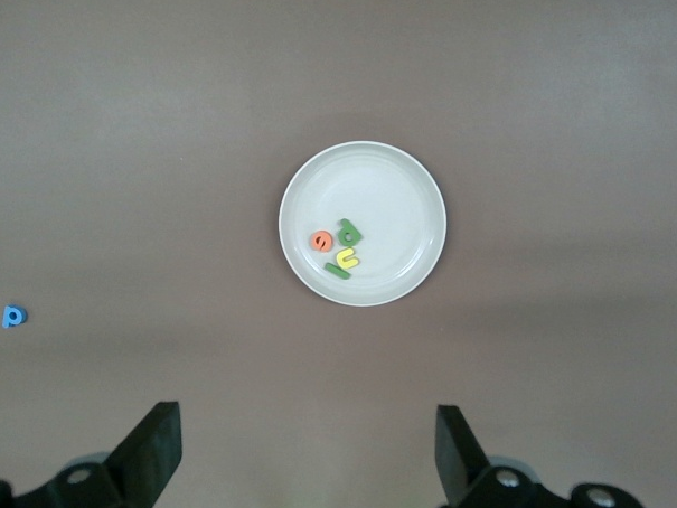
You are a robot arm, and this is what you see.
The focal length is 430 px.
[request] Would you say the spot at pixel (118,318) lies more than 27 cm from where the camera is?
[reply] yes
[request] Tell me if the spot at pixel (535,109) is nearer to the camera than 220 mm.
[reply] no
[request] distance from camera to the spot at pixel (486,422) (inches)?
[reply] 23.1
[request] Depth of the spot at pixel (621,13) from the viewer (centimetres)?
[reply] 47.0
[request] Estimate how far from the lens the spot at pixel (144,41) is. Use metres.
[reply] 0.504
